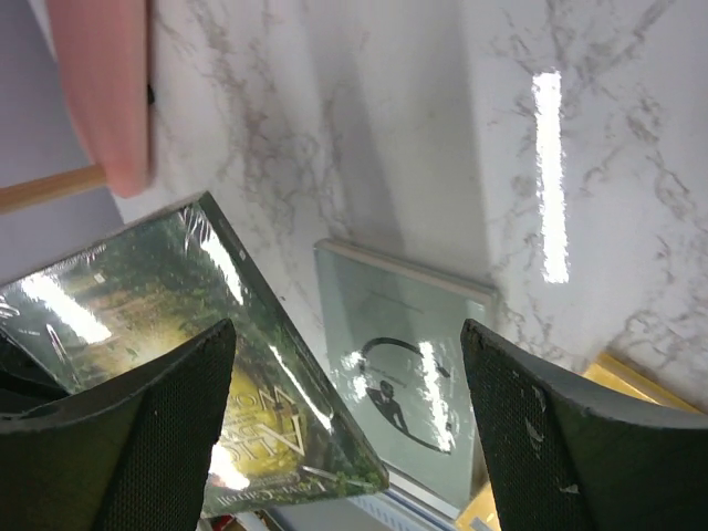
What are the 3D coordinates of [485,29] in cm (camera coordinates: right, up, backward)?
(6.6, 11.7, -21.2)

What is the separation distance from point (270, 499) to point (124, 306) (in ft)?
0.549

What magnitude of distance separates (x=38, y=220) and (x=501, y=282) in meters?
0.725

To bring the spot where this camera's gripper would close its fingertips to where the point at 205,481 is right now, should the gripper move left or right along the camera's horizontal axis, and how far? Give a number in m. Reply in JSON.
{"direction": "left", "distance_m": 0.038}

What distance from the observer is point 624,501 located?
62 mm

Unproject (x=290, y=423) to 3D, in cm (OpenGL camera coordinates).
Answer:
(-3.5, -8.9, -24.6)

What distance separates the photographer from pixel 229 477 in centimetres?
28.0

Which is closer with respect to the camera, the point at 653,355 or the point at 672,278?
the point at 672,278

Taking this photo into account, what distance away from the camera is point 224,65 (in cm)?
36.2

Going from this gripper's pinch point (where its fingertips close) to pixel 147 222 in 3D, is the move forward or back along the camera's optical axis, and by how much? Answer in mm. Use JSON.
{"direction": "forward", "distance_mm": 41}

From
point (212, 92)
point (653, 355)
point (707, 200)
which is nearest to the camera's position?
point (707, 200)

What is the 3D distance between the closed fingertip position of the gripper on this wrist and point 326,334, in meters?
0.245

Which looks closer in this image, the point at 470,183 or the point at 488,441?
the point at 488,441

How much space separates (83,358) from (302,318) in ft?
0.775

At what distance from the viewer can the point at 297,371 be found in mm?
226

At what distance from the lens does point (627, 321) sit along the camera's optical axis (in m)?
0.225

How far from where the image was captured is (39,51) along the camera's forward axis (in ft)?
2.106

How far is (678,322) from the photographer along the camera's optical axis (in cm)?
20.8

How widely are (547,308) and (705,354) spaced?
0.075 m

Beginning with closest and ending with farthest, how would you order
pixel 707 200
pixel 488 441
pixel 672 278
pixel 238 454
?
1. pixel 488 441
2. pixel 707 200
3. pixel 672 278
4. pixel 238 454

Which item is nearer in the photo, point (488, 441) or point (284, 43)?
point (488, 441)

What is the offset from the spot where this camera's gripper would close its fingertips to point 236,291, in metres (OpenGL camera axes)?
(-0.052, 0.009, -0.053)

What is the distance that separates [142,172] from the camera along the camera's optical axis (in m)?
0.519

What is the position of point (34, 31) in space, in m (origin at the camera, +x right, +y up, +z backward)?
(-0.468, 0.347, -0.633)

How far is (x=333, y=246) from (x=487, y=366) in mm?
235

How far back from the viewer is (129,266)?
0.660 ft

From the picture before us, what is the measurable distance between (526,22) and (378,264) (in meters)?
0.170
